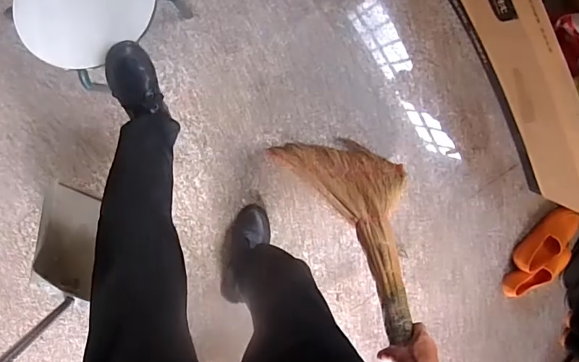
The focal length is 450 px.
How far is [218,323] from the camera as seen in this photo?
110.1 centimetres

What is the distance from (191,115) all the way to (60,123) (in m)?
0.327

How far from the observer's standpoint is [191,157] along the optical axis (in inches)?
40.60

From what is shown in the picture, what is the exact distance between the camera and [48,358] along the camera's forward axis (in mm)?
1071

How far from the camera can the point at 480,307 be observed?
116.5cm

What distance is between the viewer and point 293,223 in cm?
108.6

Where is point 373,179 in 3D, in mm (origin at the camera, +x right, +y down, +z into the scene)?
(177, -8, 929)

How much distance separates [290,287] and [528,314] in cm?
95.2

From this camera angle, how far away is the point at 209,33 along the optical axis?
991 mm

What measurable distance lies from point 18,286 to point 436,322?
3.888 feet

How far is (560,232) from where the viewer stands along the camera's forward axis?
3.687ft

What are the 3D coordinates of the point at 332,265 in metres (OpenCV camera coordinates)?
(0.112, 0.205, 1.111)

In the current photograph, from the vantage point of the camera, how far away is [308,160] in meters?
0.921

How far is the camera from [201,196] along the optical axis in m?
1.050

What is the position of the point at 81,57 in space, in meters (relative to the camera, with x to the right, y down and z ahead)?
(-0.362, -0.240, 0.736)
